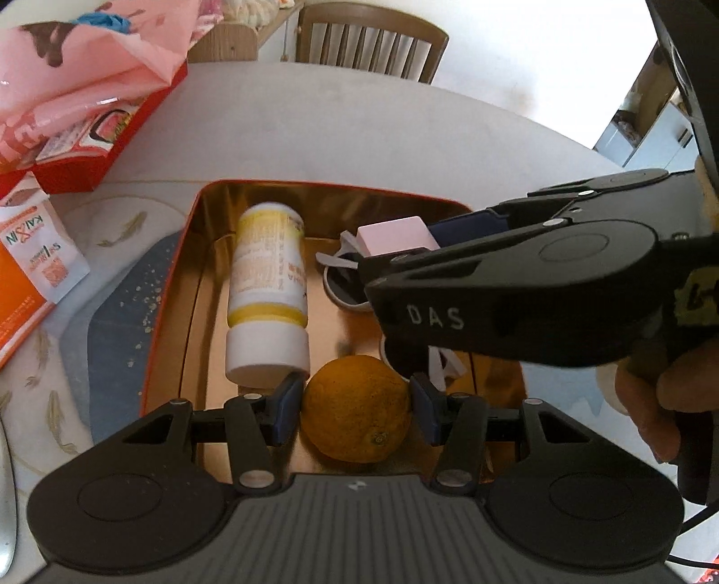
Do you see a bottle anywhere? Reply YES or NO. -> YES
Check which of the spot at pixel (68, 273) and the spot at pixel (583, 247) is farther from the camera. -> The spot at pixel (68, 273)
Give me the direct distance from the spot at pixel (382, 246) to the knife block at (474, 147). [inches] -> No knife block in view, so I can't say.
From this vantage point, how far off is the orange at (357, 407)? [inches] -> About 5.1 in
